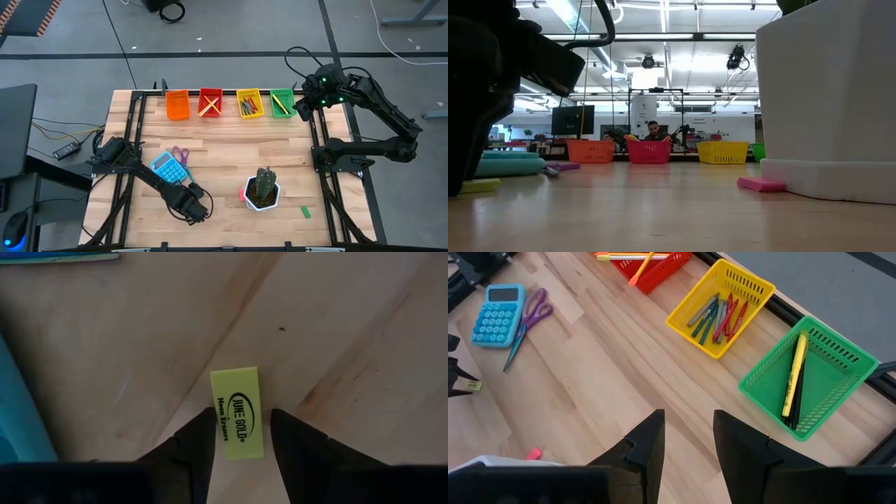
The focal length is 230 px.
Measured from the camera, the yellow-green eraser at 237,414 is 10.6 cm away.
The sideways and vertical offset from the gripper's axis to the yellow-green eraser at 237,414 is 0.4 cm to the left and 0.4 cm up.
